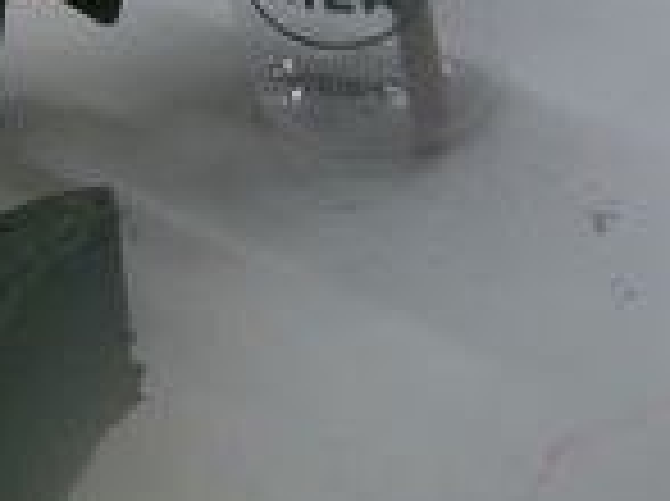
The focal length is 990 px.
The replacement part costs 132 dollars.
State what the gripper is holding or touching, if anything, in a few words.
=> Nothing that can be seen
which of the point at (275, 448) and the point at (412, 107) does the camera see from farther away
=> point at (412, 107)
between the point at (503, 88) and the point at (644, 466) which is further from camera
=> point at (503, 88)
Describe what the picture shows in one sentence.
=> A blurry view shows the bottom of a clear container with dark lettering on a pale, slightly marked surface, with a dark green shape at the left edge.
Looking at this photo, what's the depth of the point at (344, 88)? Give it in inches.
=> 9.1
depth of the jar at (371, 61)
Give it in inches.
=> 8.8
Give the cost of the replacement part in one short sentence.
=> The replacement part costs 132 dollars.
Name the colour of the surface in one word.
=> White
